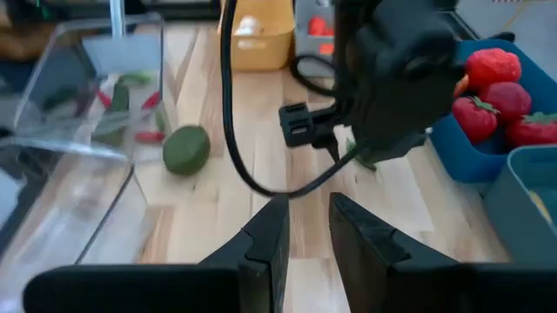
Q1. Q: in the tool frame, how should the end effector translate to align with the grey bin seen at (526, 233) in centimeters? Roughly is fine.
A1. 23 centimetres right; 11 centimetres down

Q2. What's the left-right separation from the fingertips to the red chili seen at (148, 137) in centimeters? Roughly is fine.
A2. 21 centimetres left

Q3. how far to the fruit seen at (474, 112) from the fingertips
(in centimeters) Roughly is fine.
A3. 37 centimetres

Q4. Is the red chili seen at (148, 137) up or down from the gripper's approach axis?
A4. down

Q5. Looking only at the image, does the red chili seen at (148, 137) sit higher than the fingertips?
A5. yes

